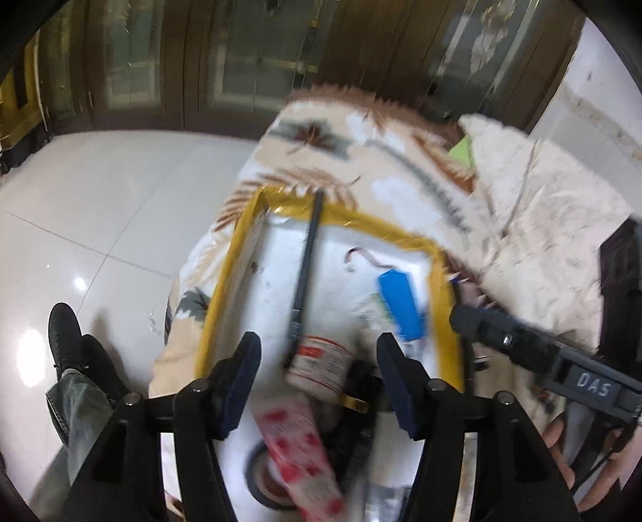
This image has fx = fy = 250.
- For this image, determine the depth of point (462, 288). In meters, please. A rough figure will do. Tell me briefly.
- It's 0.27 m away.
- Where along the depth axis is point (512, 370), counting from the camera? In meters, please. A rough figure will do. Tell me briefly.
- The depth is 0.23 m.
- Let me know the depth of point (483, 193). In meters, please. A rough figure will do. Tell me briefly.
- Looks like 0.39 m.
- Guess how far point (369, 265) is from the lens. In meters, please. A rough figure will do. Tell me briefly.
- Looks like 0.24 m.
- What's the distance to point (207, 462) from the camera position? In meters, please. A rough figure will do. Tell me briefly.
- It's roughly 0.04 m from the lens.
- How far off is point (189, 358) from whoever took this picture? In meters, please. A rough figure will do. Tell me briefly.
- Close to 0.17 m.
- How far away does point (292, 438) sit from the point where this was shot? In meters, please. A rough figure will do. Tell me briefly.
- Estimated at 0.13 m.
